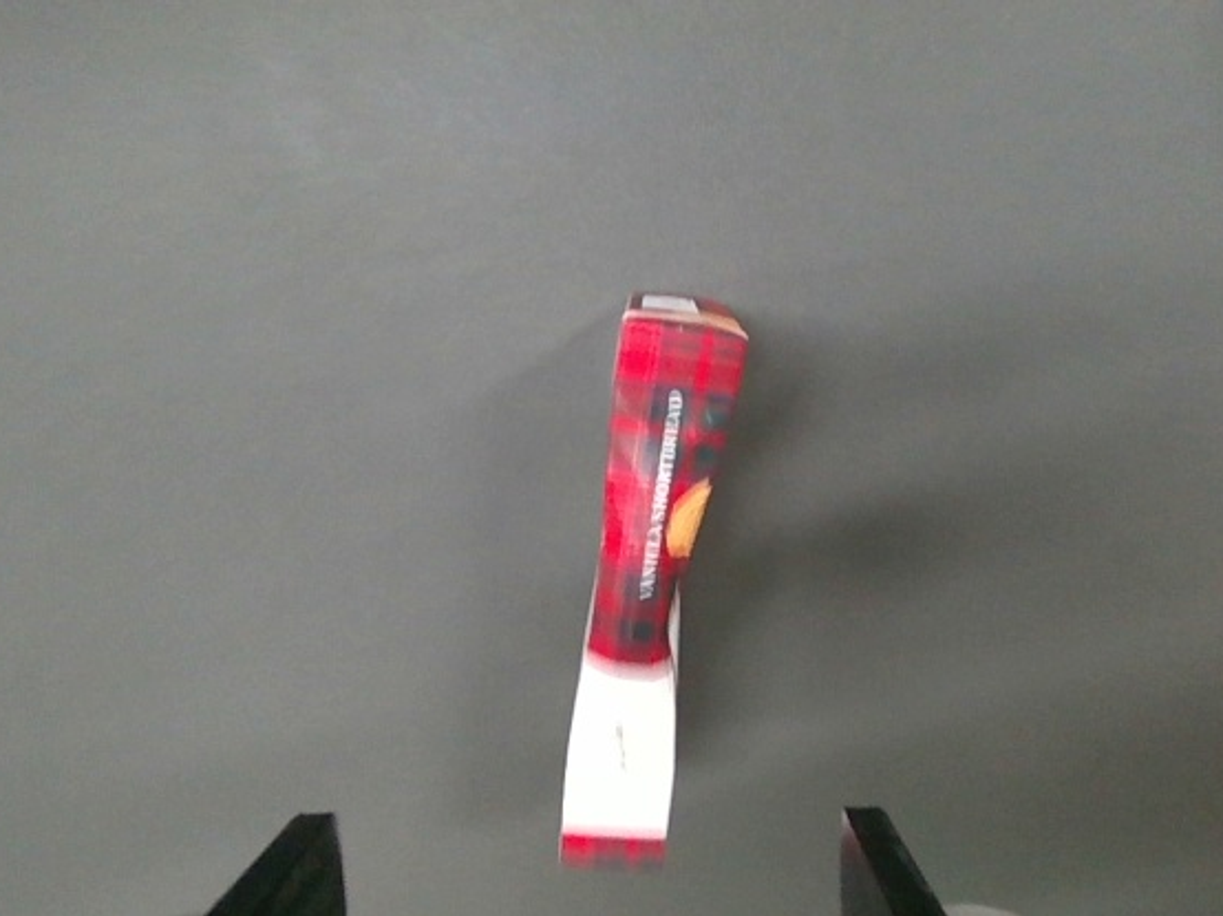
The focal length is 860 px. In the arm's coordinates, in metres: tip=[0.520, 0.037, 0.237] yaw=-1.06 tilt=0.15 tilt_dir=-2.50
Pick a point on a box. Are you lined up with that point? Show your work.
Box: at (656, 561)
Spot straight below the gripper: (603, 561)
Error right in the picture: about 0.018 m
Error up in the picture: about 0.001 m
Picture right, in the arm's axes = (cos(yaw), sin(yaw)) = (cos(-1.06), sin(-1.06)) = (0.489, -0.872)
Picture up, in the arm's axes = (-sin(yaw), cos(yaw)) = (0.872, 0.489)
Move = error right * picture right + error up * picture up = 0.018 * (0.489, -0.872) + 0.001 * (0.872, 0.489) = (0.010, -0.015) m
New position = tip + move = (0.520, 0.037) + (0.010, -0.015) = (0.530, 0.022) m
Length of the move = sqrt(0.010^2 + (-0.015)^2) = 0.018 m
Lined up (within 0.02 m)? 0.018 < 0.02, so yes
